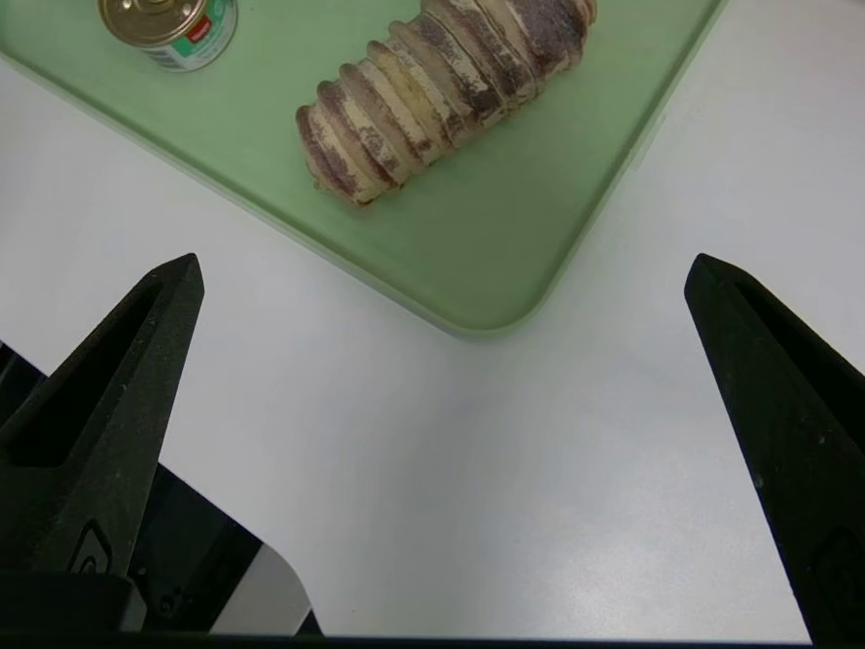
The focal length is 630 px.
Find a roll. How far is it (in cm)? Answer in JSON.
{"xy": [441, 64], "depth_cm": 28.2}
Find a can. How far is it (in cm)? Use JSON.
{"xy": [163, 1], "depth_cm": 32.8}
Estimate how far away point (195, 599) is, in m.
0.440
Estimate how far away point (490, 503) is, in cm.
30.0
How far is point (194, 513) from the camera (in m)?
0.446
